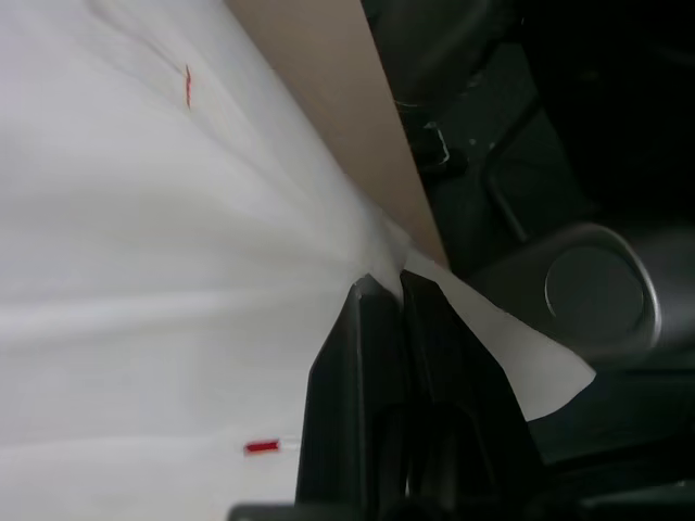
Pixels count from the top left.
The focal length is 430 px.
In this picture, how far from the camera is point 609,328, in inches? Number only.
10.6

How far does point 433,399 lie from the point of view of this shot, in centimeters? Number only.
6.1

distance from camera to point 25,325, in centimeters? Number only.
14.1

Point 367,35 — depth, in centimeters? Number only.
15.2

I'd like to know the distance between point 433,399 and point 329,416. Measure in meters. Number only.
0.015

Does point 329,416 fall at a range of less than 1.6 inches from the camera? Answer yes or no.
No

